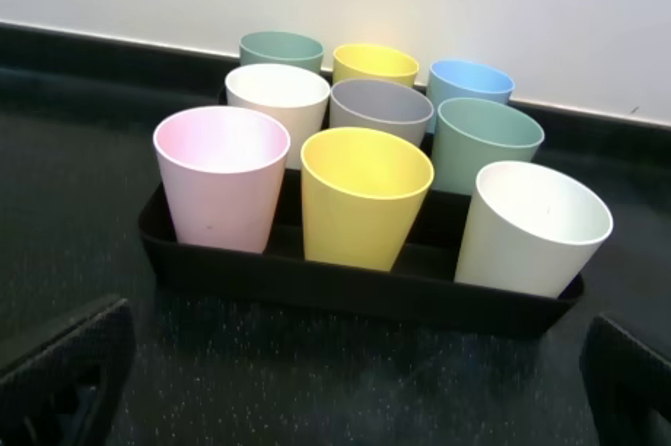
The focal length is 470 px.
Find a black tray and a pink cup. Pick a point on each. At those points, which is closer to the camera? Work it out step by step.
Black tray: at (359, 298), depth ≈ 27.6 cm
Pink cup: at (223, 177), depth ≈ 24.1 cm
Compare the depths: 24.1 < 27.6
Closer: pink cup
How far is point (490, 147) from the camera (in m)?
0.313
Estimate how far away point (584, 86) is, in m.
0.470
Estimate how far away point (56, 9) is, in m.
0.464
